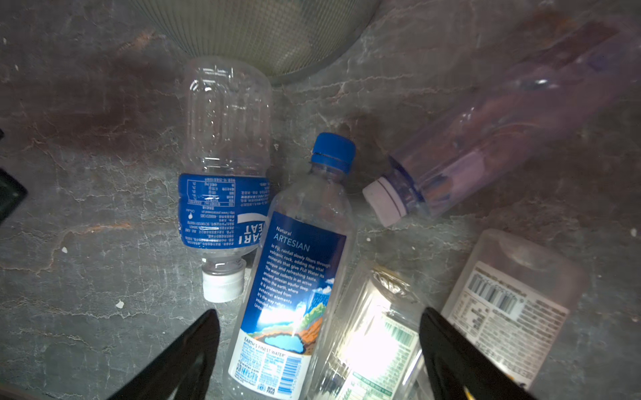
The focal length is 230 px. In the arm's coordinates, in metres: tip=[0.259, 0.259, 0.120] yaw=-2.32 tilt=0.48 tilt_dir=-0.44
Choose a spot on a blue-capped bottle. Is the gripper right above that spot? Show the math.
Blue-capped bottle: pixel (294, 277)
Where the gripper would land: (325, 281)
Error right in the picture ≈ -0.020 m
Error up in the picture ≈ 0.002 m
Picture right, in the arm's axes = (cos(yaw), sin(yaw)) = (cos(-2.32), sin(-2.32)) = (-0.681, -0.732)
Picture up, in the arm's axes = (-sin(yaw), cos(yaw)) = (0.732, -0.681)
Move = error right × picture right + error up × picture up = -0.020 × (-0.681, -0.732) + 0.002 × (0.732, -0.681) = (0.015, 0.013) m
Target = tip + move = (0.259, 0.259) + (0.015, 0.013) = (0.274, 0.272) m
Distance to move = √(0.015² + 0.013²) = 0.01985 m
Lined up (within 0.02 m)? 0.01985 < 0.02, so yes
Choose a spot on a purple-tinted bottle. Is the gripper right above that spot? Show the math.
Purple-tinted bottle: pixel (486, 139)
Where the gripper would land: (325, 281)
Error right in the picture ≈ 0.096 m
Error up in the picture ≈ 0.081 m
Picture right, in the arm's axes = (cos(yaw), sin(yaw)) = (cos(-2.32), sin(-2.32)) = (-0.681, -0.732)
Picture up, in the arm's axes = (-sin(yaw), cos(yaw)) = (0.732, -0.681)
Move = error right × picture right + error up × picture up = 0.096 × (-0.681, -0.732) + 0.081 × (0.732, -0.681) = (-0.006, -0.125) m
Target = tip + move = (0.259, 0.259) + (-0.006, -0.125) = (0.253, 0.134) m
Distance to move = √((-0.006)² + (-0.125)²) = 0.125 m
Lined up (within 0.02 m)? 0.125 ≥ 0.02, so no
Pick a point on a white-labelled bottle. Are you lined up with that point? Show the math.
White-labelled bottle: pixel (509, 304)
Where the gripper would land: (325, 281)
Error right in the picture ≈ 0.111 m
Error up in the picture ≈ -0.013 m
Picture right, in the arm's axes = (cos(yaw), sin(yaw)) = (cos(-2.32), sin(-2.32)) = (-0.681, -0.732)
Picture up, in the arm's axes = (-sin(yaw), cos(yaw)) = (0.732, -0.681)
Move = error right × picture right + error up × picture up = 0.111 × (-0.681, -0.732) + (-0.013) × (0.732, -0.681) = (-0.085, -0.072) m
Target = tip + move = (0.259, 0.259) + (-0.085, -0.072) = (0.174, 0.187) m
Distance to move = √((-0.085)² + (-0.072)²) = 0.111 m
Lined up (within 0.02 m)? 0.111 ≥ 0.02, so no
